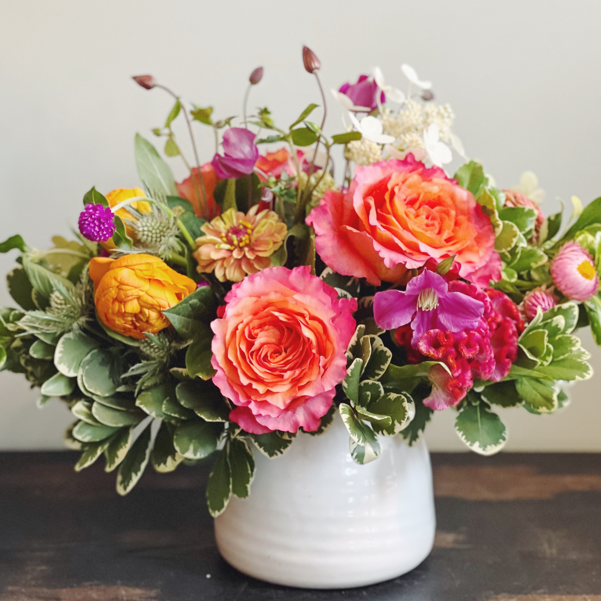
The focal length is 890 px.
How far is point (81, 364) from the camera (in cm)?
58.3
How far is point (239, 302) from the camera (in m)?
0.541
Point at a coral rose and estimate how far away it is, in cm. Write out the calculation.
Pixel: (400, 222)
Edge pixels: (310, 224), (488, 222)
Size in pixels = √((488 − 310)² + (224 − 222)²) = 178 px
True size ≈ 11.3 cm
Distance from the camera = focal length × true size ÷ size in pixels = 890 × 11.3 ÷ 178 = 56.5 cm
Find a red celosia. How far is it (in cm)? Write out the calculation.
Pixel: (469, 347)
Edge pixels: (423, 401), (514, 302)
Size in pixels = √((514 − 423)² + (401 − 302)²) = 134 px
True size ≈ 8.2 cm
Distance from the camera = focal length × true size ÷ size in pixels = 890 × 8.2 ÷ 134 = 54.5 cm
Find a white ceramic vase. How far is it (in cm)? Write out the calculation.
Pixel: (332, 514)
Edge pixels: (215, 535), (433, 496)
Size in pixels = √((433 − 215)² + (535 − 496)²) = 221 px
True size ≈ 15.3 cm
Distance from the camera = focal length × true size ÷ size in pixels = 890 × 15.3 ÷ 221 = 61.6 cm
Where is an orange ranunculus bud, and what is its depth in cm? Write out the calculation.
Pixel: (137, 293)
Edge pixels: (96, 290), (192, 291)
Size in pixels = √((192 − 96)² + (291 − 290)²) = 96 px
True size ≈ 6.0 cm
Distance from the camera = focal length × true size ÷ size in pixels = 890 × 6.0 ÷ 96 = 55.6 cm
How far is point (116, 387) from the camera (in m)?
0.598
